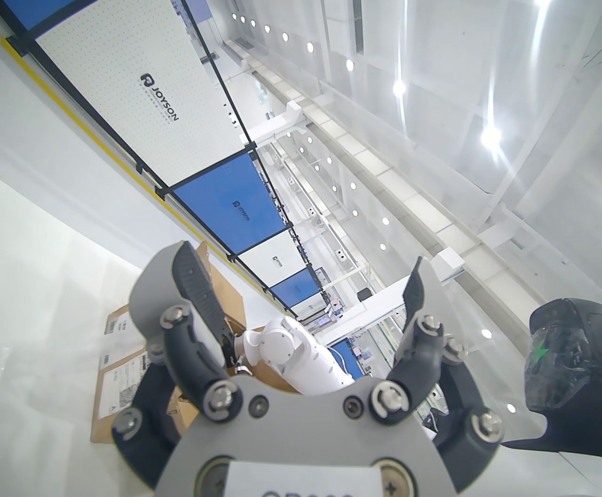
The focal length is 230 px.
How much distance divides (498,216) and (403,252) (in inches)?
87.04

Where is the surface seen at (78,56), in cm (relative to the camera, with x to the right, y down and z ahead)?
(-168.0, -141.3, 145.1)

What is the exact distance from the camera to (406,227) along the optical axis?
5.83 m

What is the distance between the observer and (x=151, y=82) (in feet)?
5.81

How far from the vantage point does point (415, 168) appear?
5.49 m

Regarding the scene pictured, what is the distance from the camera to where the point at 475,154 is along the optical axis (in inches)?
160.71

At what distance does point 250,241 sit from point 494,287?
4.88 m

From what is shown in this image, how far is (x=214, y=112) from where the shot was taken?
7.028 feet

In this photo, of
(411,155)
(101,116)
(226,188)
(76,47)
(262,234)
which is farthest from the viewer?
(411,155)

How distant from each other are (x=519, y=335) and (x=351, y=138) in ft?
20.68

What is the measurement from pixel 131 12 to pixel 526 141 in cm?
488.8

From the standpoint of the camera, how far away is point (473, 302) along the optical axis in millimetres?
5130

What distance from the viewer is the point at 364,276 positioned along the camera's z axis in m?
6.83

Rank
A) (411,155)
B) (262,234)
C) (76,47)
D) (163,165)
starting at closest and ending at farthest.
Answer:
1. (76,47)
2. (163,165)
3. (262,234)
4. (411,155)

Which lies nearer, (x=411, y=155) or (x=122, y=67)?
(x=122, y=67)

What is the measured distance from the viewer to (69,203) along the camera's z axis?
1271 millimetres

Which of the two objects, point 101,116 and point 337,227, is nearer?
point 101,116

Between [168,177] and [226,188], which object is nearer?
[168,177]

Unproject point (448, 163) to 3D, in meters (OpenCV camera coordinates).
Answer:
(3.020, -1.811, 4.681)

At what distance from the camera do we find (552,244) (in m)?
3.72

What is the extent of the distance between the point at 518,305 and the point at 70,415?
19.576ft

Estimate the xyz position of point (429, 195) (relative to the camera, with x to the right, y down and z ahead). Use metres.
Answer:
(3.030, -1.315, 5.515)

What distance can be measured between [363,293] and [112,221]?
19.867 ft
